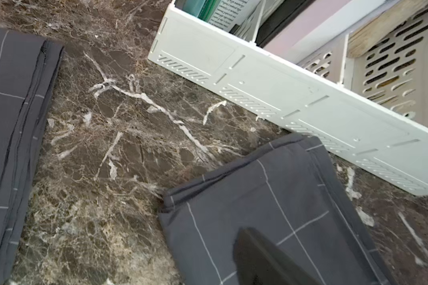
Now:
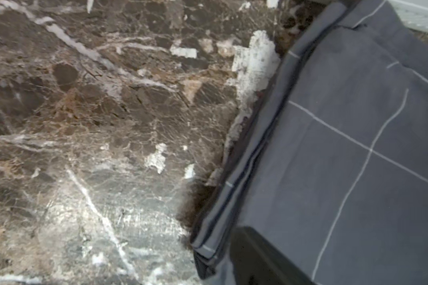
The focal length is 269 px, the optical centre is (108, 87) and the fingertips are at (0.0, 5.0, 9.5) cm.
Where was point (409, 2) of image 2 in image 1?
[392, 165]
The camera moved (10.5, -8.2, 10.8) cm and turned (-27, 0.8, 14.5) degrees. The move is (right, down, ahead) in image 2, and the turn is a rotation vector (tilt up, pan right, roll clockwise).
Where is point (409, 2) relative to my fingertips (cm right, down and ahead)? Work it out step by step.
Match in image 1: (392, 165)
Lens distortion: small, but non-square pixels can throw off triangulation
Depth by eye ~ 16.1 cm
Right of the camera ~ 18.1 cm
Down from the camera ~ -4.8 cm
From the fingertips = (right, down, depth) - fingertips = (18.1, -4.8, 16.1) - (0.0, 5.0, 9.5) = (18.1, -9.8, 6.6) cm
Between the fingers? no
